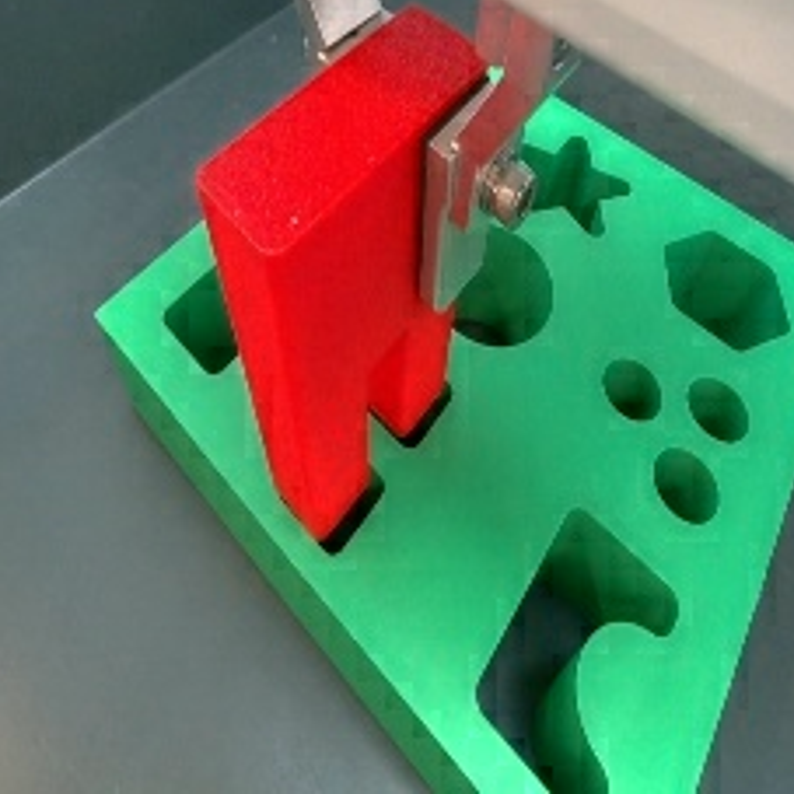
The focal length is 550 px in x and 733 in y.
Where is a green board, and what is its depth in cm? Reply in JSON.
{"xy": [641, 369], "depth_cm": 21.4}
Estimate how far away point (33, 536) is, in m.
0.225
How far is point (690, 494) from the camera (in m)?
0.201
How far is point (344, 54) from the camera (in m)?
0.122
